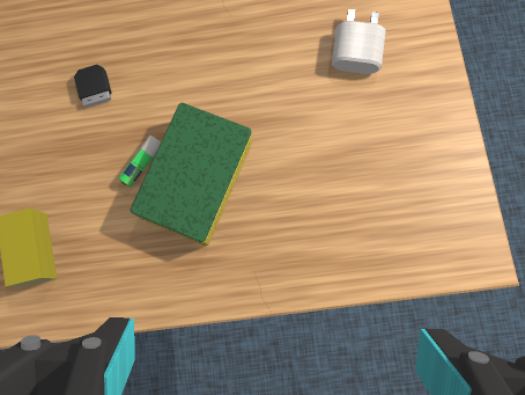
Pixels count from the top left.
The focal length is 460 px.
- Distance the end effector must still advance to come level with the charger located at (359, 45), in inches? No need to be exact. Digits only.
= 13
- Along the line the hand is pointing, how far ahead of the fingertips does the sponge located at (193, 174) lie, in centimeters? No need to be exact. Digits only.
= 27
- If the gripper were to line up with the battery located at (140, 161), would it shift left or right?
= left
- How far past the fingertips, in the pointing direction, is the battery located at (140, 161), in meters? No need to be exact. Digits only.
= 0.30
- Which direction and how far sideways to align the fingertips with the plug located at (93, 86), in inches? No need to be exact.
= 6 left
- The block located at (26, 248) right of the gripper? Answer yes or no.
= No
